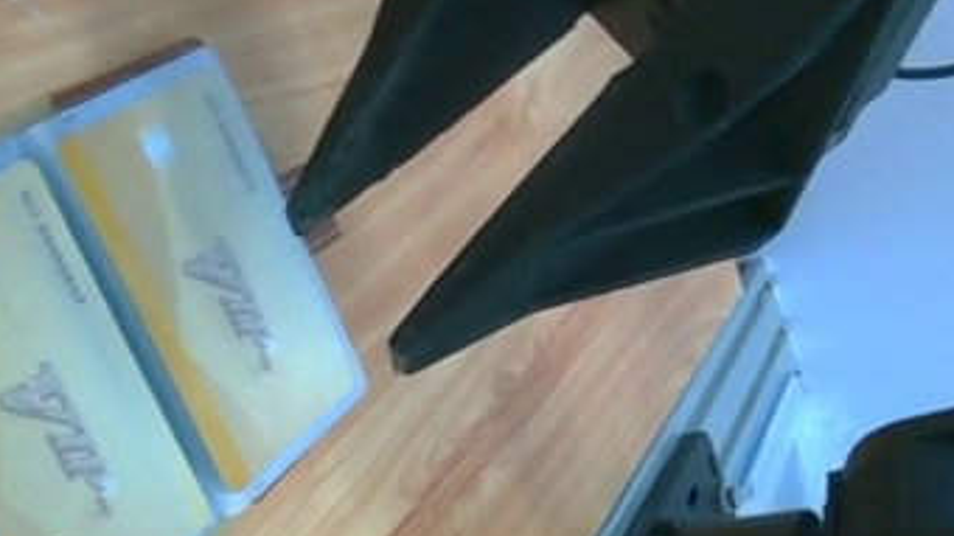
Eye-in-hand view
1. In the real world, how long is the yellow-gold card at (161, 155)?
9.2 centimetres
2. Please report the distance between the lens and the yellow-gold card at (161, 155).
26.4 centimetres
